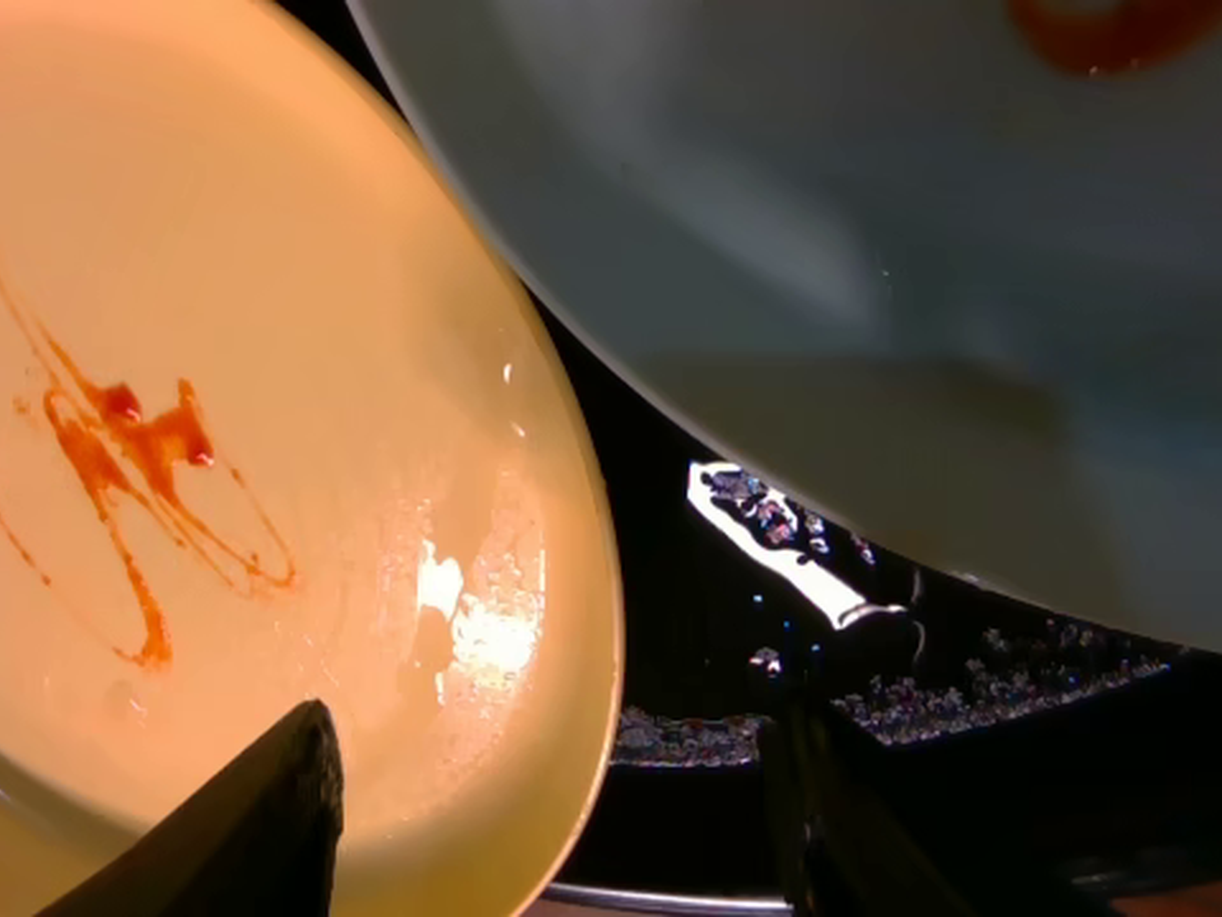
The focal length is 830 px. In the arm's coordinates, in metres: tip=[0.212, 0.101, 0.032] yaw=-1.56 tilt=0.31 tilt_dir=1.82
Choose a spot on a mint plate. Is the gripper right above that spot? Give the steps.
Mint plate: at (948, 304)
Spot straight below the gripper: (584, 625)
Gap right in the picture ≈ 0.038 m
Gap up in the picture ≈ 0.047 m
Picture right, in the arm's axes = (cos(yaw), sin(yaw)) = (cos(-1.56), sin(-1.56)) = (0.011, -1.000)
Picture up, in the arm's axes = (-sin(yaw), cos(yaw)) = (1.000, 0.011)
Move = gap right × picture right + gap up × picture up = 0.038 × (0.011, -1.000) + 0.047 × (1.000, 0.011) = (0.047, -0.037) m
Goal = tip + move = (0.212, 0.101) + (0.047, -0.037) = (0.259, 0.064) m
Distance to move = √(0.047² + (-0.037)²) = 0.060 m
Lined up (within 0.02 m)? 0.060 ≥ 0.02, so no
